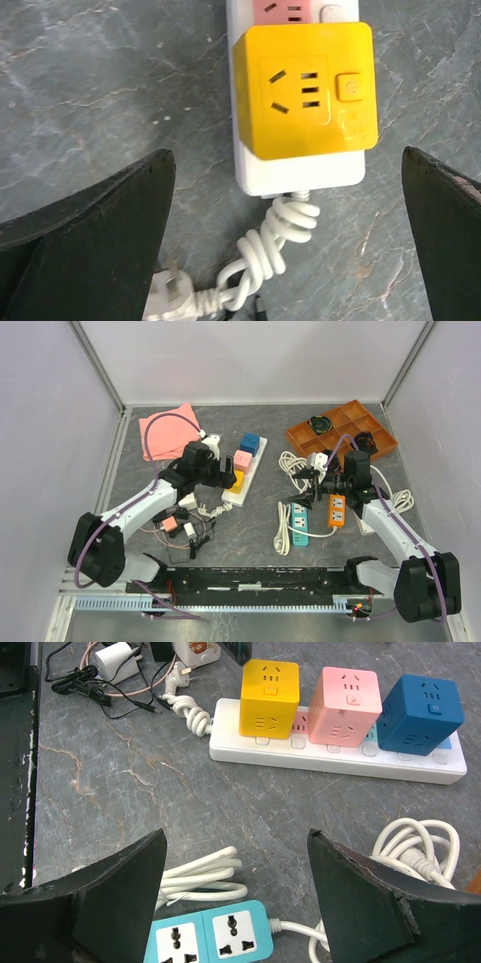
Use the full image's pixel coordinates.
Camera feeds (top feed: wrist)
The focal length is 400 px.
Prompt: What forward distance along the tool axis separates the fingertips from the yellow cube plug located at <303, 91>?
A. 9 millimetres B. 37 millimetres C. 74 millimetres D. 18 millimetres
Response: B. 37 millimetres

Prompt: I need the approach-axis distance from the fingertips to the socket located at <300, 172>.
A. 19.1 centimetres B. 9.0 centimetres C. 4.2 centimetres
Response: C. 4.2 centimetres

